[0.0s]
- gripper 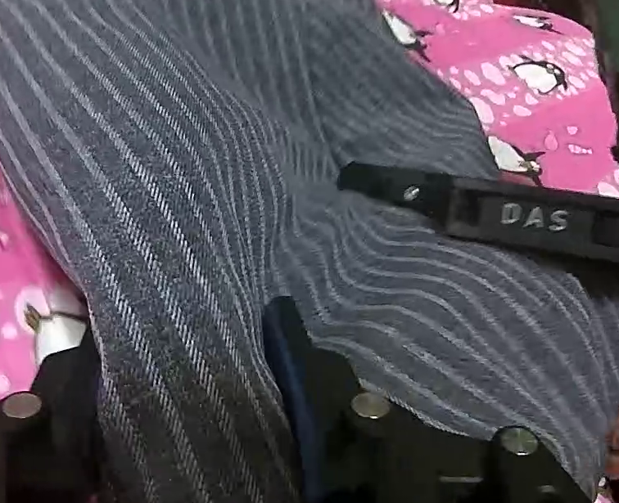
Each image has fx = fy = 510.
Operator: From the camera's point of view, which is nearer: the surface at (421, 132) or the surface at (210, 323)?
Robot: The surface at (210, 323).
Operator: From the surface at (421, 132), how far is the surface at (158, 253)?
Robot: Approximately 14.0 cm.
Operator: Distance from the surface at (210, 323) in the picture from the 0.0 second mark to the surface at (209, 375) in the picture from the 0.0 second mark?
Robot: Approximately 1.3 cm.
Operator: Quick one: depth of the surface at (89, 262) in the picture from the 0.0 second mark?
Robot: Approximately 11.5 cm.
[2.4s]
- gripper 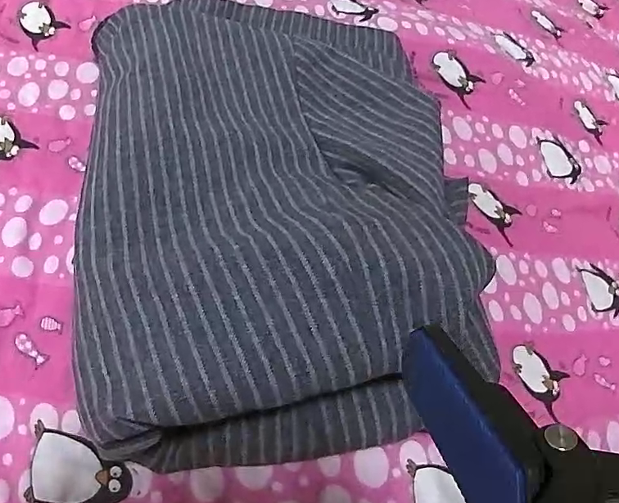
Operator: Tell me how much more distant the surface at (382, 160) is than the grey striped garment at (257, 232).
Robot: Approximately 4.4 cm.
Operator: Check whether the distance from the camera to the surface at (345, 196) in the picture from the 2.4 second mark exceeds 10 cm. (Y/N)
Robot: Y.
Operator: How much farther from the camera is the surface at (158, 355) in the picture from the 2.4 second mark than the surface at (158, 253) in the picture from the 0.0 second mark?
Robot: 7.2 cm.
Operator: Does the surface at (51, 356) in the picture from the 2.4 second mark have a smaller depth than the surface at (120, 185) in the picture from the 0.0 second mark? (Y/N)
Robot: N.
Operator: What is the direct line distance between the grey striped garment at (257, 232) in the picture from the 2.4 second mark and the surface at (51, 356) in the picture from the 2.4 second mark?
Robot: Approximately 12.6 cm.
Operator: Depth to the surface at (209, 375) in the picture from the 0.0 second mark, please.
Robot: Approximately 10.8 cm.
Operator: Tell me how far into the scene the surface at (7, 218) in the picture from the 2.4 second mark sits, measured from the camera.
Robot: Approximately 26.8 cm.
